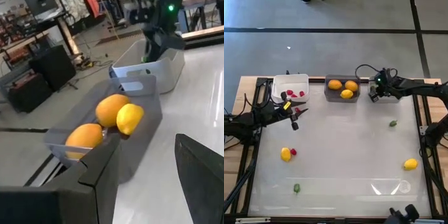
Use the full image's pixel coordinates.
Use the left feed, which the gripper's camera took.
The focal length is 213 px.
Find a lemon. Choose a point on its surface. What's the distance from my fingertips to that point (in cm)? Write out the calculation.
Where the fingertips would meet: pixel (150, 144), depth ≈ 11.0 cm
Lemon: pixel (129, 118), depth ≈ 36.6 cm
Forward = object depth - fingertip depth = 36.6 - 11.0 = 25.6 cm
Right of the fingertips ≈ -1.2 cm
Down from the fingertips ≈ -0.1 cm
Distance = √(forward² + right² + down²) = √(25.6² + (-1.2)² + (-0.1)²) = 25.6 cm
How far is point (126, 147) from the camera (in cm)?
29.5
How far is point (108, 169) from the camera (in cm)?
7.2
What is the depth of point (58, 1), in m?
3.573
